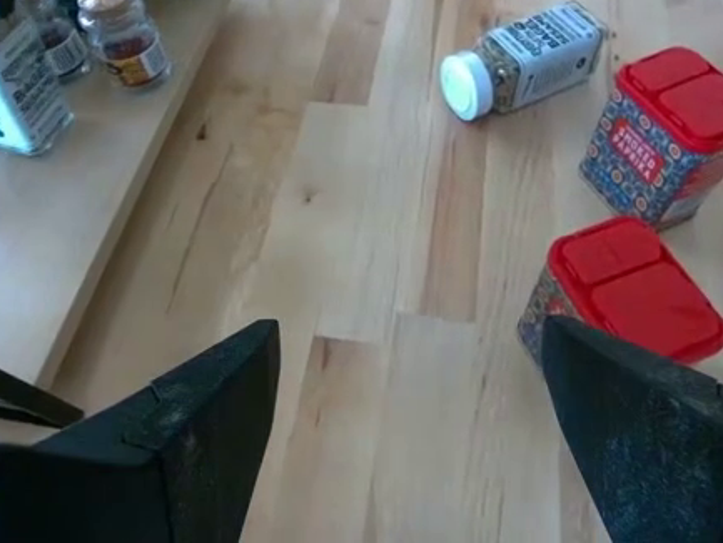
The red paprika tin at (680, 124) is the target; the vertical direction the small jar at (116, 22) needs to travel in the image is down.
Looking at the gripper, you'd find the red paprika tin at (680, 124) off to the right in this shot.
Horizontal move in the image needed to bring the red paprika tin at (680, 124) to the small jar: left.
